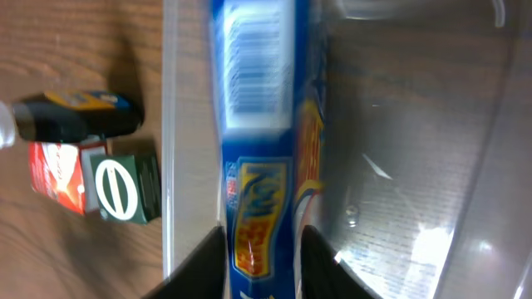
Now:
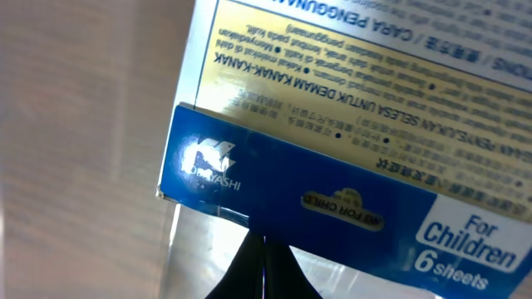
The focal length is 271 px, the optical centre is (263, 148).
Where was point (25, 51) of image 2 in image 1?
[195, 183]
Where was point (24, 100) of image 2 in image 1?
[194, 205]
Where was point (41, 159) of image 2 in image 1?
[202, 233]
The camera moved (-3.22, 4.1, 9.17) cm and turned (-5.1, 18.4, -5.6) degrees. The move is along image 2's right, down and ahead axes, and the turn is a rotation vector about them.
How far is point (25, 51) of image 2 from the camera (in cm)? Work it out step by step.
In image 1: (195, 183)
Lens distortion: small
Without the rotation = (195, 183) rotated by (5.1, -18.4, 5.6) degrees = (89, 149)
Parallax in y = 149 − 51 = 98 px
Pixels from centre = 149 − 148 = 1 px
Depth = (focal length × move down − pixels from centre × move ahead) / parallax = (271 × 4.1 − 1 × 9.17) / 98 = (1111.1 − 9.17) / 98 = 1101.93 / 98 = 11.2 cm
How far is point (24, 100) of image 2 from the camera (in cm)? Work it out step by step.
In image 1: (194, 205)
Lens distortion: small
Without the rotation = (194, 205) rotated by (5.1, -18.4, 5.6) degrees = (86, 174)
Parallax in y = 174 − 100 = 74 px
Pixels from centre = 174 − 148 = 26 px
Depth = (focal length × move down − pixels from centre × move ahead) / parallax = (271 × 4.1 − 26 × 9.17) / 74 = (1111.1 − 238.42) / 74 = 872.68 / 74 = 11.8 cm
